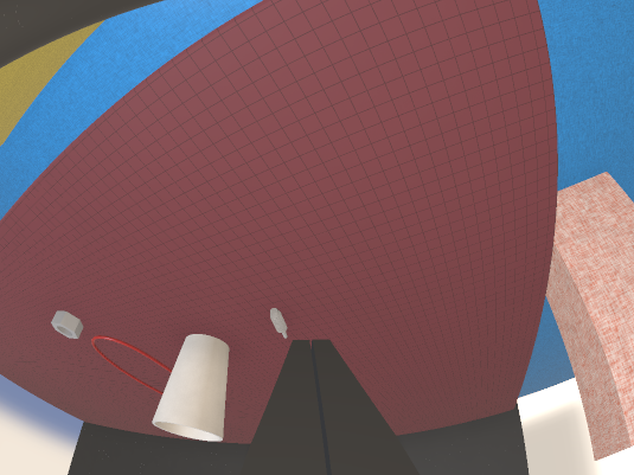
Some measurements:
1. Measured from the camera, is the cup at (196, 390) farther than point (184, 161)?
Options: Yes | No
Yes
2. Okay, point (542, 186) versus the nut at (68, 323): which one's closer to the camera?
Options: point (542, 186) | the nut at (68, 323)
point (542, 186)
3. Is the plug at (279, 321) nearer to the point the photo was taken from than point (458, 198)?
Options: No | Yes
No
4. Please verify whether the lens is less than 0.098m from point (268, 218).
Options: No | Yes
No
